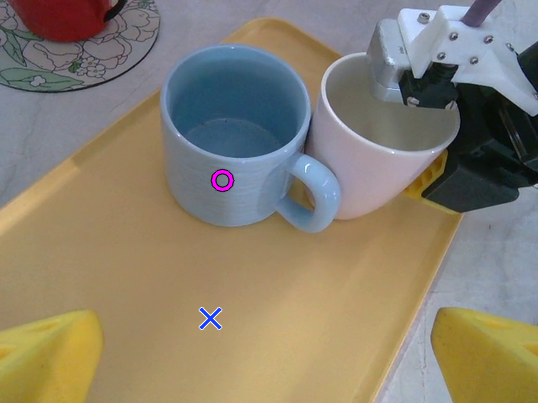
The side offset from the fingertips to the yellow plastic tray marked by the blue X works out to 4 cm to the left.
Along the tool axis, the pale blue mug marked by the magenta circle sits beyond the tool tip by 11 cm.
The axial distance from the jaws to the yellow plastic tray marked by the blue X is 10 cm.
